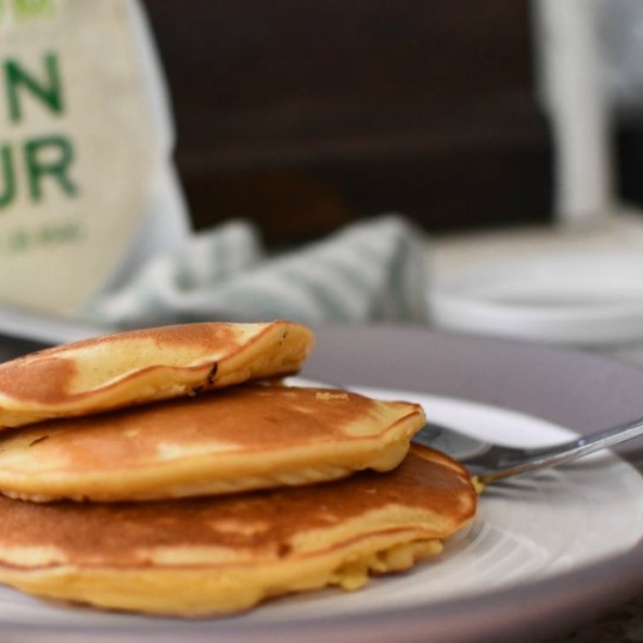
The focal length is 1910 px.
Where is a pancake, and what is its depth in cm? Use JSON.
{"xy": [203, 538], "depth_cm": 36.3}
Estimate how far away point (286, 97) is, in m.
0.874
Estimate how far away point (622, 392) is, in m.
0.451
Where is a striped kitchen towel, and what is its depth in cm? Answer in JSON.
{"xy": [277, 281], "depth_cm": 66.0}
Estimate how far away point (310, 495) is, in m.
0.380
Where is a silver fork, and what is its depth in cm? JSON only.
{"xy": [432, 436], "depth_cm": 46.1}
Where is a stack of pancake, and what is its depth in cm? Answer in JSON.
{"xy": [176, 473], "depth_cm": 36.6}
